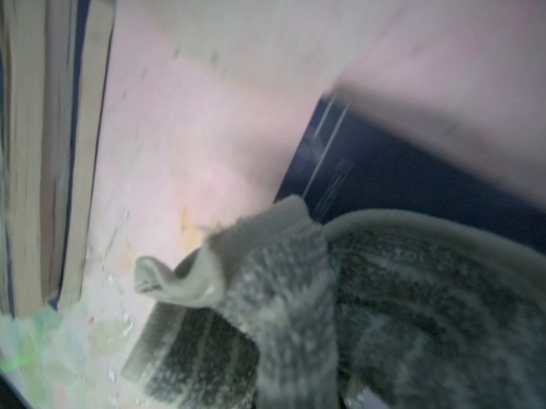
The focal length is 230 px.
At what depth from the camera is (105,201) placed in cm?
14.7

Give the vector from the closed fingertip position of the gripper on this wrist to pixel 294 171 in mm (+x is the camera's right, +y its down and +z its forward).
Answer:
(-2, -65, 1)

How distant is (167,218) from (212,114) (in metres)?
0.06

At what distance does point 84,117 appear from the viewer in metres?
0.13

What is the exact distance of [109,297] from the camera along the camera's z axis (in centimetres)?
16.2

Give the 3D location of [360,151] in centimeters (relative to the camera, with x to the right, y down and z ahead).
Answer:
(3.2, -1.8, 8.3)

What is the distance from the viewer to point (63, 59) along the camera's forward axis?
0.365 ft

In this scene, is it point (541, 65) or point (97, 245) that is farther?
point (97, 245)

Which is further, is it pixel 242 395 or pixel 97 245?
pixel 97 245

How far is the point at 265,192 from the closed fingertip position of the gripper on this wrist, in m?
0.06

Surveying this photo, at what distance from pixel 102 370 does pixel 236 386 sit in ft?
0.59

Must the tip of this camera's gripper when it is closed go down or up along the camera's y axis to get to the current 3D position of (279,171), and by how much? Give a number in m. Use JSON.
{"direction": "up", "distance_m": 0.065}

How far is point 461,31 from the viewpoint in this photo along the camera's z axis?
0.07m

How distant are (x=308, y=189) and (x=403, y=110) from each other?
42 mm

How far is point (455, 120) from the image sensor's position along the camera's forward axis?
0.229 ft

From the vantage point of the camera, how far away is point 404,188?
0.08m

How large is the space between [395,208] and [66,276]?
0.20 meters

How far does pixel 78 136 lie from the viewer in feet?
0.42

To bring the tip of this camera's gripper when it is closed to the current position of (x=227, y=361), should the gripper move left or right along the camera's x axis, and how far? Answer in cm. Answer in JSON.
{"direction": "left", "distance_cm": 2.3}

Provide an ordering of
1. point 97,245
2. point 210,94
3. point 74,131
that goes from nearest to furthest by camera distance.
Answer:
point 210,94 → point 74,131 → point 97,245

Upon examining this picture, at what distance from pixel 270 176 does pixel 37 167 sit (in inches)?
4.53

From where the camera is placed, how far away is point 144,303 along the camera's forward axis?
0.485 feet

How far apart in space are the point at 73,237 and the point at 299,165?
0.497ft

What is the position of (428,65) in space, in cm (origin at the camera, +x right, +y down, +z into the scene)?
(5.0, -4.2, 7.1)

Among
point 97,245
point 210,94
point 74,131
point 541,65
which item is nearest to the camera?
point 541,65

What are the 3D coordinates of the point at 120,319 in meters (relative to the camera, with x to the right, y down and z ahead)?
(-0.103, 0.073, 0.161)

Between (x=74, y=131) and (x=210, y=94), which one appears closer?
(x=210, y=94)
